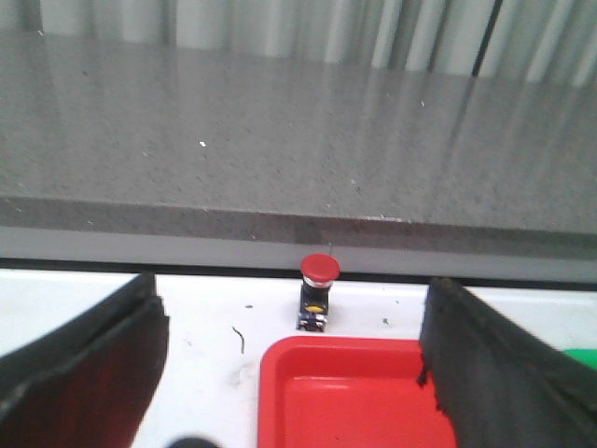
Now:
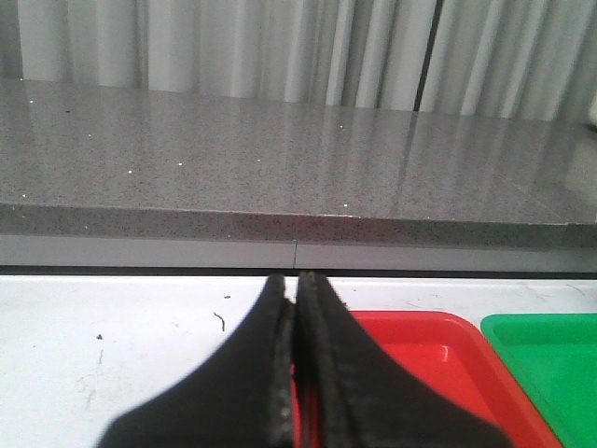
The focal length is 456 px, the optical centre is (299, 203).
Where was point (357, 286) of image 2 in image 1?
[401, 296]
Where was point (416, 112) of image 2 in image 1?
[474, 77]
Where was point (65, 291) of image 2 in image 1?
[69, 294]
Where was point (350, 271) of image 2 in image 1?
[394, 276]
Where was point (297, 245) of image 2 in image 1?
[332, 248]
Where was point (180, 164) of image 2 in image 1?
[203, 144]
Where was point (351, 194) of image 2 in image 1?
[399, 188]
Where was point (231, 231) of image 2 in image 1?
[257, 232]
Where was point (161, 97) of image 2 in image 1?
[189, 56]
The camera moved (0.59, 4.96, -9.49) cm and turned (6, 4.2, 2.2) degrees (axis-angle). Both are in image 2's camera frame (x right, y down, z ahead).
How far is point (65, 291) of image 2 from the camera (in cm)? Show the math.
Same point in image 1: (69, 294)
Lens distortion: small
Corrected for the turn = (69, 294) rotated by (-6, -4.2, -2.2) degrees = (23, 360)
Shift in y = 360 − 291 = 69 px
Pixels from centre = 360 − 203 = 157 px
Depth = (focal length × move down − pixels from centre × move ahead) ÷ shift = (456 × 4.96 − 157 × (-9.49)) ÷ 69 = (2261.76 − (-1489.93)) ÷ 69 = 3751.69 ÷ 69 = 54.4 cm
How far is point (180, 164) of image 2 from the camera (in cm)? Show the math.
Same point in image 1: (203, 144)
Lens distortion: small
Corrected for the turn = (203, 144) rotated by (-6, -4.2, -2.2) degrees = (167, 196)
Shift in y = 196 − 164 = 32 px
Pixels from centre = 196 − 203 = -7 px
Depth = (focal length × move down − pixels from centre × move ahead) ÷ shift = (456 × 4.96 − (-7) × (-9.49)) ÷ 32 = (2261.76 − 66.43) ÷ 32 = 2195.33 ÷ 32 = 68.6 cm
